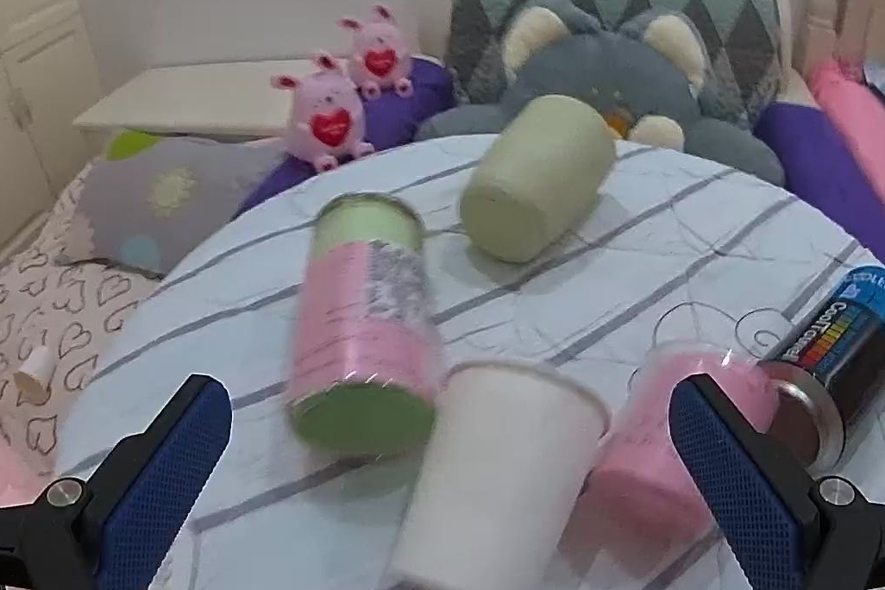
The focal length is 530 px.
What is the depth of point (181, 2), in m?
1.36
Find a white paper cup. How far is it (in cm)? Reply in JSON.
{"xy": [498, 483], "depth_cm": 16.4}
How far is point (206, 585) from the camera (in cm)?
17.3
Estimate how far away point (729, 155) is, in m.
0.74
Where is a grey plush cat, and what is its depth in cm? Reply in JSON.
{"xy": [597, 73], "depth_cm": 82.4}
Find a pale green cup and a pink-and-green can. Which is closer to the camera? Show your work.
Pale green cup: pixel (536, 177), depth: about 30.8 cm
Pink-and-green can: pixel (368, 341), depth: about 21.1 cm
Depths: 21.1 < 30.8
Answer: pink-and-green can
